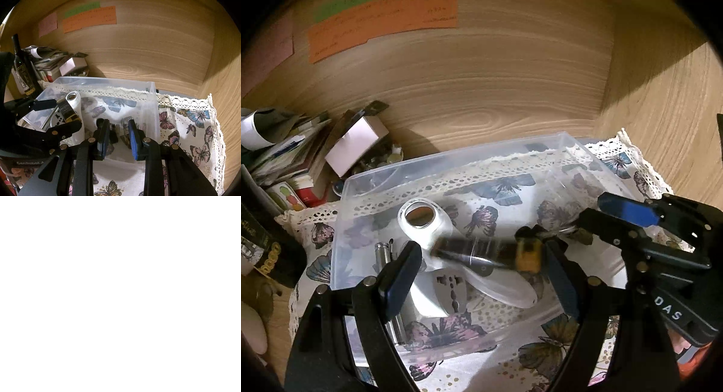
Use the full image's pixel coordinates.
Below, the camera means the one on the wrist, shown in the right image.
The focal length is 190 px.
How far apart are the white plug adapter at (452, 286) and the pink box at (354, 144) in real space, point to point? Write numbers in words.
Eighteen centimetres.

Could you tell me how far apart the silver metal cylinder at (383, 252) and the white magnifier at (424, 220) really are? Write numbers in words.
Six centimetres.

How far are the surface at (491, 298) and the surface at (443, 97) from each other? Write numbers in words.
Twenty-five centimetres.

Please report the distance between the lens and the pink box at (354, 144). Write numbers in words.
Sixteen centimetres.

How much extra distance from the camera does the silver metal cylinder at (383, 252) have compared with the white plug adapter at (452, 286)? Write numbers in words.
Four centimetres.

